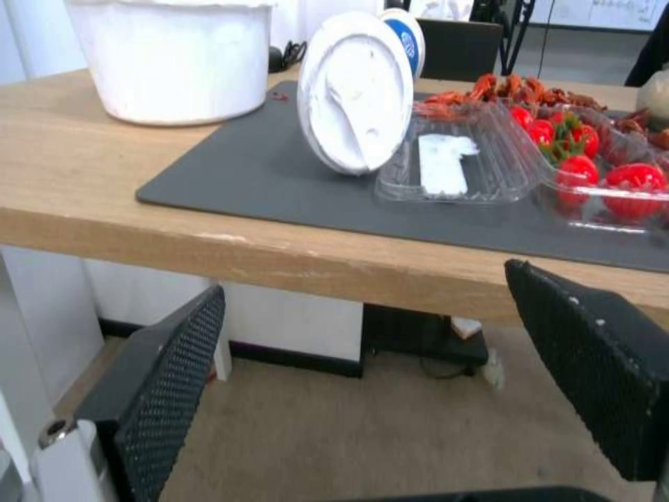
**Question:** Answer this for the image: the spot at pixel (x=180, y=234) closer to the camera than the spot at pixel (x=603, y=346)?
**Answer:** No.

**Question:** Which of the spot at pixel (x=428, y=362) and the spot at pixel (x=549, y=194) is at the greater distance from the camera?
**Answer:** The spot at pixel (x=428, y=362).

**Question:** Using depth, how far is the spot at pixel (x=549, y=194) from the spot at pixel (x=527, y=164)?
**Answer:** About 2.3 centimetres.

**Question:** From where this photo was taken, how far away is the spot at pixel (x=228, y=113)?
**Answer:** About 38.1 centimetres.

